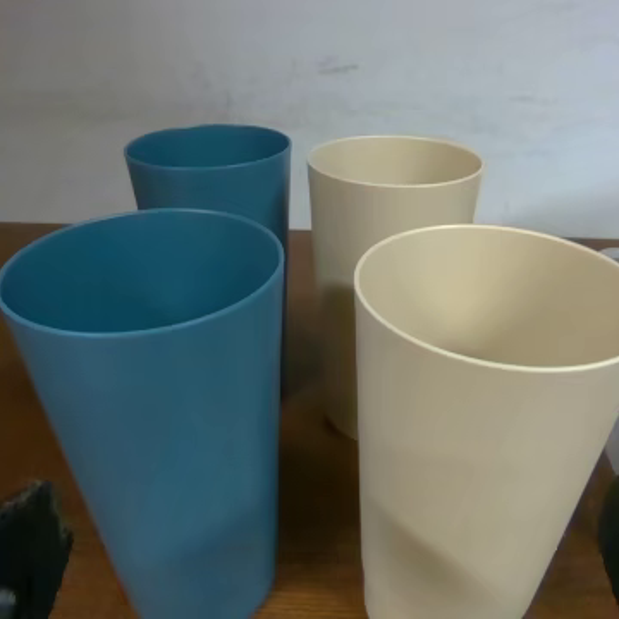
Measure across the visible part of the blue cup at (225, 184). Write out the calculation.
True size ≈ 7.9 cm
Opposite edges: (131, 180), (288, 187)
Apparent size = √((288 − 131)² + (187 − 180)²) = 157 px
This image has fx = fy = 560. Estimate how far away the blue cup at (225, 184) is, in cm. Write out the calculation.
Distance = focal length × true size ÷ apparent size = 560 × 7.9 ÷ 157 = 28.2 cm
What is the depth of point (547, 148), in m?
0.583
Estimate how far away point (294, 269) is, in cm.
55.0
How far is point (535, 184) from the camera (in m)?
0.603
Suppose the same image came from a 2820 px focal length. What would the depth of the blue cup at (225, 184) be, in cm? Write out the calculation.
Distance = focal length × true size ÷ apparent size = 2820 × 7.9 ÷ 157 = 141.9 cm
